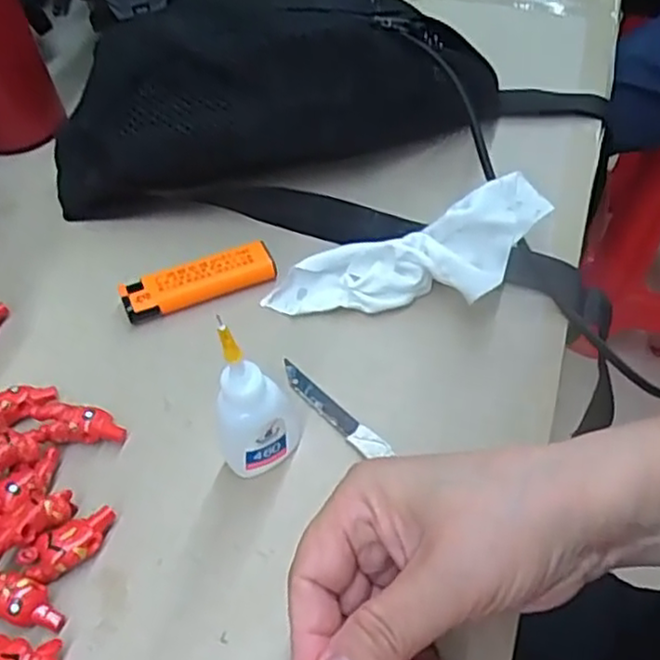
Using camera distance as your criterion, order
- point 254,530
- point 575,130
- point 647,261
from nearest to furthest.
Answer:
1. point 254,530
2. point 575,130
3. point 647,261

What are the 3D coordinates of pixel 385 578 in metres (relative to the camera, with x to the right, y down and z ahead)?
(0.020, 0.089, 0.249)

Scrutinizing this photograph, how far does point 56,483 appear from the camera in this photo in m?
0.312

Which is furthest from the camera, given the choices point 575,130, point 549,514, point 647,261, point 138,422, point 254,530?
point 647,261

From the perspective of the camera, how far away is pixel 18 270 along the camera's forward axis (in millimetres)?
397

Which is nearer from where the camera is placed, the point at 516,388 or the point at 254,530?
the point at 254,530

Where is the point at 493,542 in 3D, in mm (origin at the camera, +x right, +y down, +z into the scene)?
(50, 65, 213)

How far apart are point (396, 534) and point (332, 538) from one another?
2.2 centimetres

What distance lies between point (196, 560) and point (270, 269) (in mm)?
155

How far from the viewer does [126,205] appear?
41.7 centimetres

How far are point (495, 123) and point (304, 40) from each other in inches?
6.01

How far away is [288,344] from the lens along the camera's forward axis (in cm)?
34.7

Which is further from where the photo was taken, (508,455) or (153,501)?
(153,501)

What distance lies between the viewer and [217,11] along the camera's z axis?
1.299ft

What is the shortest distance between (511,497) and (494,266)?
16.0cm

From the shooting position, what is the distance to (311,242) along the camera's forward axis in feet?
1.317

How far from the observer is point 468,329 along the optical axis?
35.4 centimetres

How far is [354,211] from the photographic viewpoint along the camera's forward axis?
392mm

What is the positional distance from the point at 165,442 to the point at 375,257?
0.139 meters

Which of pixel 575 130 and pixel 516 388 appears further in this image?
pixel 575 130

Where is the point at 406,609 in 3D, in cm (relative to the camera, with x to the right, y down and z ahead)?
(2.3, 8.4, 21.0)

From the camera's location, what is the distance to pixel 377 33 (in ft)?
1.282

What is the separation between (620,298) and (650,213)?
0.159m
